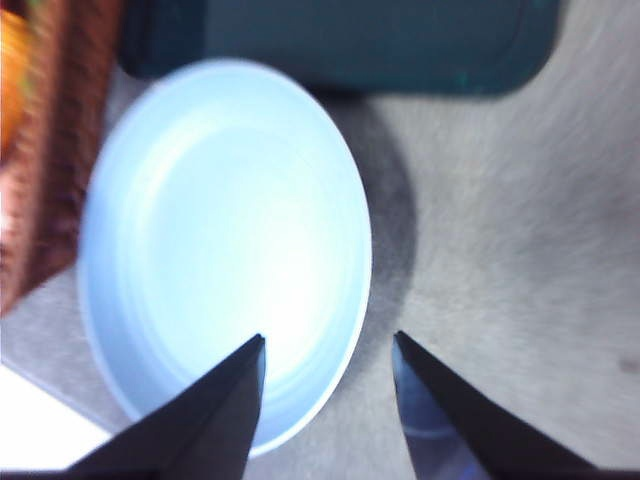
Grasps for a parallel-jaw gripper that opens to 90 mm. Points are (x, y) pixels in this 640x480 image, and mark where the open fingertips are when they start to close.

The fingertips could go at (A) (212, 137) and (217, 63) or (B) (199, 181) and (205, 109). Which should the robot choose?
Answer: A

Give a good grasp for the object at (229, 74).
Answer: [[210, 49], [217, 152]]

